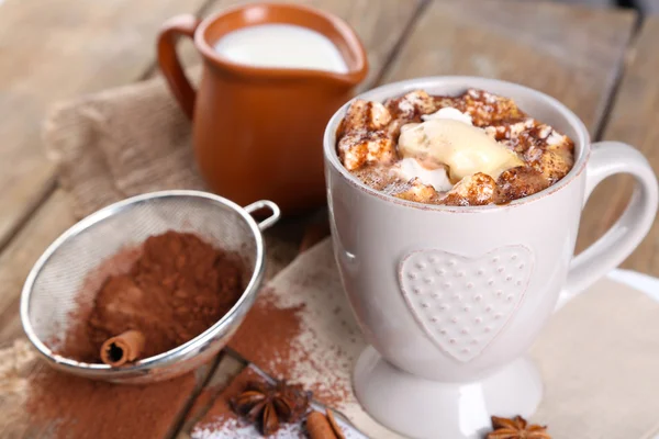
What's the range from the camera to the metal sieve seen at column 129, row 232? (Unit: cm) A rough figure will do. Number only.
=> 49
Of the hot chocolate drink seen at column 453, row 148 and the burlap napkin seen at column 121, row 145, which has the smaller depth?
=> hot chocolate drink
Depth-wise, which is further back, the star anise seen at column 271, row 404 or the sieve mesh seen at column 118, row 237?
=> sieve mesh
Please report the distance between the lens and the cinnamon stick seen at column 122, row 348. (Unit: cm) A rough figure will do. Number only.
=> 42
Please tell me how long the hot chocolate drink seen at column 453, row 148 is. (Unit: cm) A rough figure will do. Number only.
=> 7
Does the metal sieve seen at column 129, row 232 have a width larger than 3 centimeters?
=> Yes
